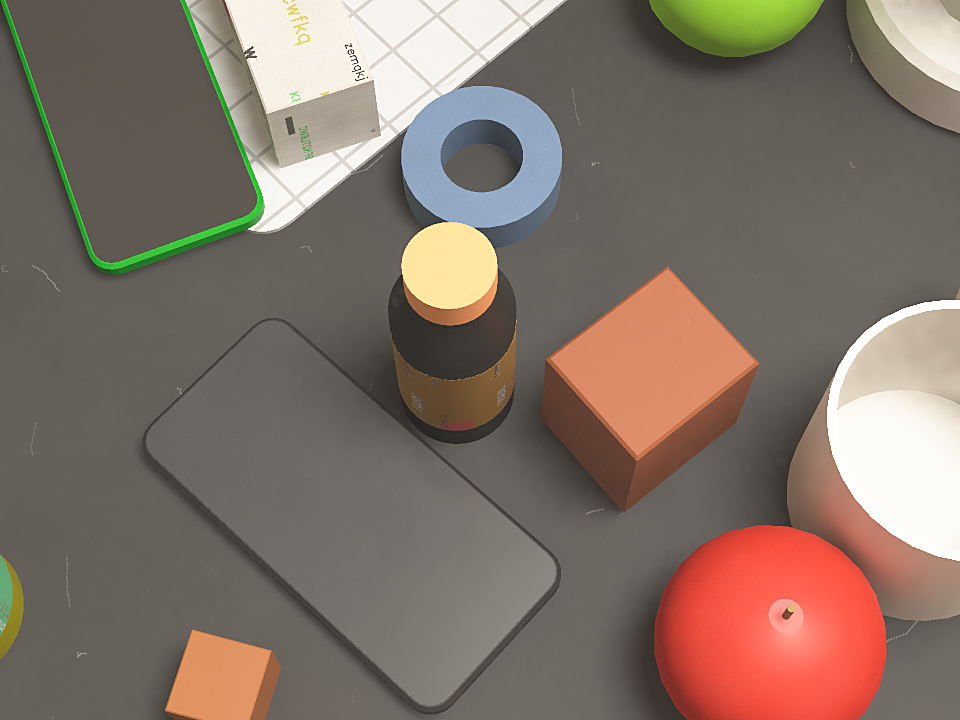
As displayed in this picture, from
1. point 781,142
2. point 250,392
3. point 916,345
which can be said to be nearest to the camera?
point 916,345

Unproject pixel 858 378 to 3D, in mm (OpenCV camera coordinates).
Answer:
(134, 7, 582)

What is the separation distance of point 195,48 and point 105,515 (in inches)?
7.62

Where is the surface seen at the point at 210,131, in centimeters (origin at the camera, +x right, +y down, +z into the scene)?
(-10.6, -9.0, 64.6)

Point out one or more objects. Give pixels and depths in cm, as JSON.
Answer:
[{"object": "bottle", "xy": [453, 334], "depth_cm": 52.6}, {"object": "block", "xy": [646, 388], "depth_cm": 55.0}]

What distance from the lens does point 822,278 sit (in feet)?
2.072

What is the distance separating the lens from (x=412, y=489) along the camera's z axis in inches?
23.34

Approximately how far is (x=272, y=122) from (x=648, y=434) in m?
0.190

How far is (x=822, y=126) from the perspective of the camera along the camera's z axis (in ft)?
2.153

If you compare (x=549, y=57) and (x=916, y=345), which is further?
(x=549, y=57)

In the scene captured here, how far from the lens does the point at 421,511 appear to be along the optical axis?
590mm

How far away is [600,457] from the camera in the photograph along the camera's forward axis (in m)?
0.575

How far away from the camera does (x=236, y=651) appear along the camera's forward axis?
1.808 ft

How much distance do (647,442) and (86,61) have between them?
284mm

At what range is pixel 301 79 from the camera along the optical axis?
2.014 feet

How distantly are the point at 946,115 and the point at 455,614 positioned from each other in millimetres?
275

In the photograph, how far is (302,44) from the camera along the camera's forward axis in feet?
2.032

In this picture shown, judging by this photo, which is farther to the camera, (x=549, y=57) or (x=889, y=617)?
(x=549, y=57)
